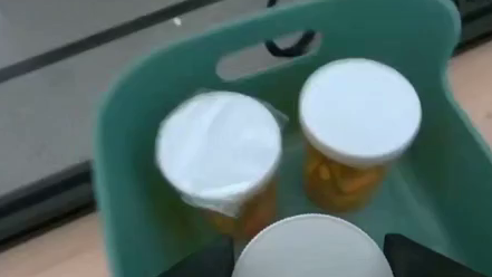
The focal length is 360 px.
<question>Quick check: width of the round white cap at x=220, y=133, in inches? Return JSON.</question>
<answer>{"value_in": 1.7}</answer>
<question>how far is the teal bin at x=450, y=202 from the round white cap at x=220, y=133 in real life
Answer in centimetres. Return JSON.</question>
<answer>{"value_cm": 11.4}</answer>
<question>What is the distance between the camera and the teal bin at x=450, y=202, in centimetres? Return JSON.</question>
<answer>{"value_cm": 17.1}</answer>
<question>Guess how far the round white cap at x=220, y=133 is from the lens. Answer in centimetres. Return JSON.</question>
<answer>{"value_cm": 12.7}</answer>
